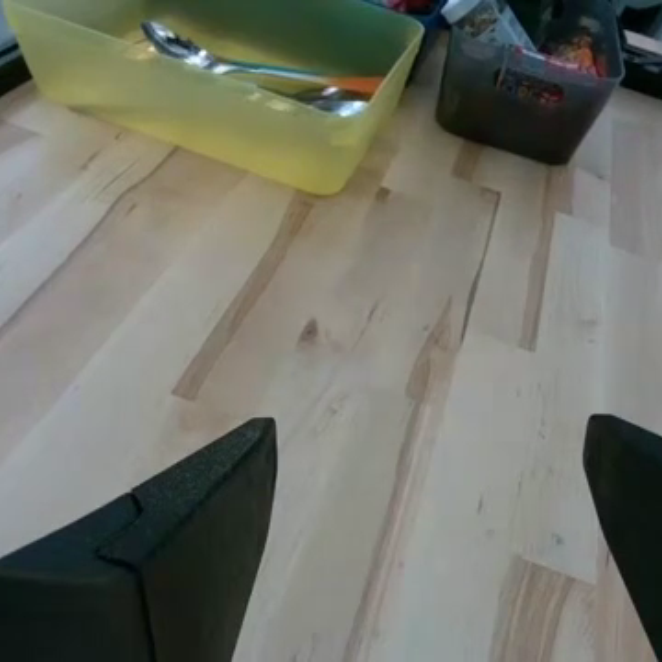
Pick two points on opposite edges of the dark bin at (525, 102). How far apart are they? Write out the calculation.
Actual size ≈ 13.1 cm
Edge pixels: (448, 57), (614, 89)
Size in the image = √((614 - 448)² + (89 - 57)²) = 169 px
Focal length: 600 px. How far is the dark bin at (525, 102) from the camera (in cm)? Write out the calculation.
Depth = focal length · actual size / size in the image = 600 · 13.1 / 169 = 46.5 cm
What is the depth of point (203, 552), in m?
0.07
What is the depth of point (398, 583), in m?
0.25
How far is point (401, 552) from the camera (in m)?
0.26
